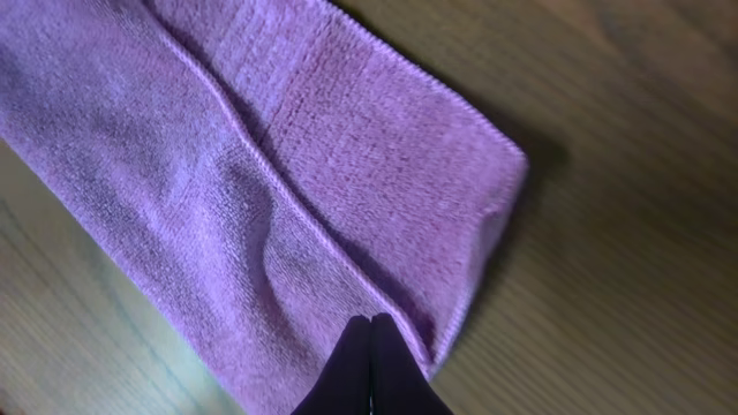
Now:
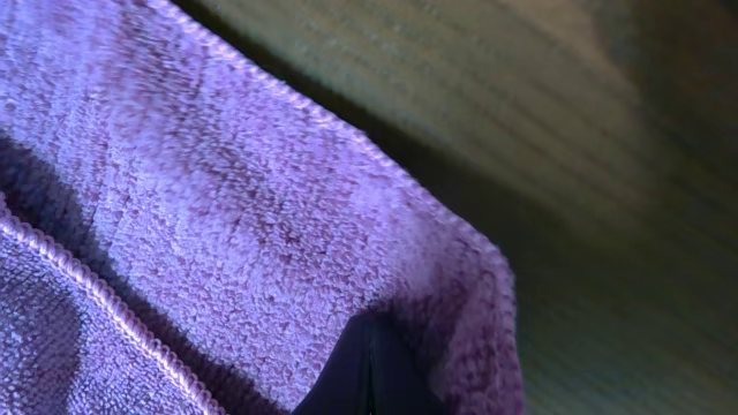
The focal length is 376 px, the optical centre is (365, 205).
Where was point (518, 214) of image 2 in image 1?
[546, 134]
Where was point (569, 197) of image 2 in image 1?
[579, 123]
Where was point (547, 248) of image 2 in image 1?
[564, 155]
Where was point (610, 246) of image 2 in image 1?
[605, 155]
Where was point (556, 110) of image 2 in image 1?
[572, 69]
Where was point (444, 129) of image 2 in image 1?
[503, 80]
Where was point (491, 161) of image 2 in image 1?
[531, 100]
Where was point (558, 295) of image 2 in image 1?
[571, 187]
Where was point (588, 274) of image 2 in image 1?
[591, 173]
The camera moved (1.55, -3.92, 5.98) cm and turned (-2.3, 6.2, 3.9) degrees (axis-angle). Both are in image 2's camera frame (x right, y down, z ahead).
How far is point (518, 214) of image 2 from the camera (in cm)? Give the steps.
In image 1: (546, 134)
Lens distortion: small
Without the rotation = (546, 134) rotated by (2.3, -6.2, -3.9) degrees = (494, 111)
Parallax in y = 111 - 214 = -103 px
Pixels from centre = 111 - 205 = -94 px
Depth = (focal length × move down - pixels from centre × move ahead) / parallax = (376 × (-3.92) - (-94) × 5.98) / (-103) = (-1473.92 - (-562.12)) / (-103) = -911.8 / (-103) = 8.9 cm
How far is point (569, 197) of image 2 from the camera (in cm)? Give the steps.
In image 1: (579, 123)
Lens distortion: small
Without the rotation = (579, 123) rotated by (2.3, -6.2, -3.9) degrees = (524, 99)
Parallax in y = 99 - 197 = -98 px
Pixels from centre = 99 - 205 = -106 px
Depth = (focal length × move down - pixels from centre × move ahead) / parallax = (376 × (-3.92) - (-106) × 5.98) / (-98) = (-1473.92 - (-633.88)) / (-98) = -840.04 / (-98) = 8.6 cm
